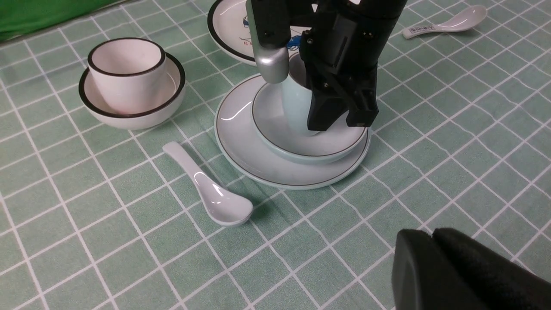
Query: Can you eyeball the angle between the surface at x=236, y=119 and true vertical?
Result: 74°
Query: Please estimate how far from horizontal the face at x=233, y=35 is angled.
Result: 3°
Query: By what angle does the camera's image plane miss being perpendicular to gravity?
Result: 37°
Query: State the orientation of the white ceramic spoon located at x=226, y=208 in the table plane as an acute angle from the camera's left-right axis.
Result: 46°
